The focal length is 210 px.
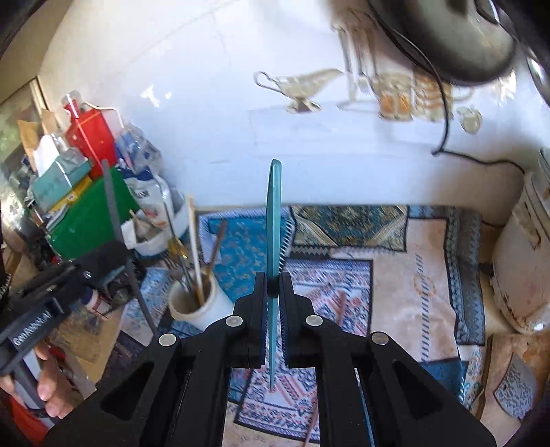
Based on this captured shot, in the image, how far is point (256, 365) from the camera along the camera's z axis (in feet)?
0.211

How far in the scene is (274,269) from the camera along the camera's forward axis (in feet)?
0.380

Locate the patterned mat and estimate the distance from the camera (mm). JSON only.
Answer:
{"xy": [395, 275], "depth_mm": 327}

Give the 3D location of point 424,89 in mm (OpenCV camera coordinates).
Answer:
(220, -195, 192)

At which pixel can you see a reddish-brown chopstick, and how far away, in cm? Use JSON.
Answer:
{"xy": [341, 308], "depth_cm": 32.0}

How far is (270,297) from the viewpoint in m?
0.116

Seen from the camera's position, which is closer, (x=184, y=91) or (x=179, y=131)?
(x=184, y=91)

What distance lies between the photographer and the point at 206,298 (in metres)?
0.329

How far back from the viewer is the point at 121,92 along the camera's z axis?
0.329 m

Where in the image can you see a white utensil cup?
[198, 304]

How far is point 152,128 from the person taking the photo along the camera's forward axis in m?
0.396

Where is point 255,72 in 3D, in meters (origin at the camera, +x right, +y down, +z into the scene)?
(-0.021, -0.237, 0.262)

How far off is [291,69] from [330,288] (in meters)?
0.361

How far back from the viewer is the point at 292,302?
0.090m

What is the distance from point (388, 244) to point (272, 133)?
0.310 metres

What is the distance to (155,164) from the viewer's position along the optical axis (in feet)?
1.204

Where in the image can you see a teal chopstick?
(274, 220)

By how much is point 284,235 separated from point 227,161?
20.1 cm

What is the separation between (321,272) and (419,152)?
0.907 feet

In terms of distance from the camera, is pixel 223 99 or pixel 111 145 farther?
pixel 111 145

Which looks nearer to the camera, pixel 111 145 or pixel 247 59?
pixel 247 59
